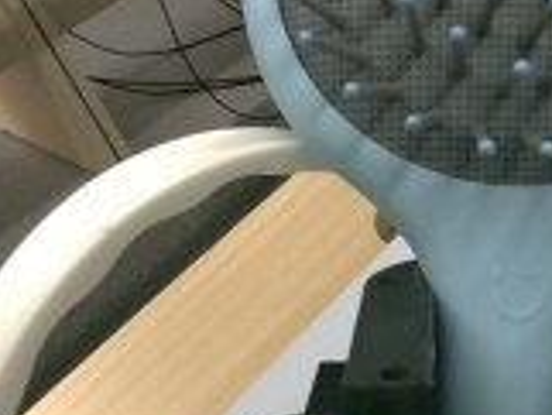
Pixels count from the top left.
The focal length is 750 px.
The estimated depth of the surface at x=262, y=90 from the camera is 186.7 centimeters.
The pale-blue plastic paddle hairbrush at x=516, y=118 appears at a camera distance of 8.7 centimeters.
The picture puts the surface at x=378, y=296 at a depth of 9.6 centimeters.
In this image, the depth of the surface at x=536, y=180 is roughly 8.7 centimeters.
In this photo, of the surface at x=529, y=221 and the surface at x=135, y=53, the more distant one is the surface at x=135, y=53.
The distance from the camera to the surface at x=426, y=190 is 9.1 centimeters.
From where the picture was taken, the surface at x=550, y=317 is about 8.8 centimeters away.
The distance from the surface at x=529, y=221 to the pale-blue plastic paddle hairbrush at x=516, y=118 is 1.3 centimeters.
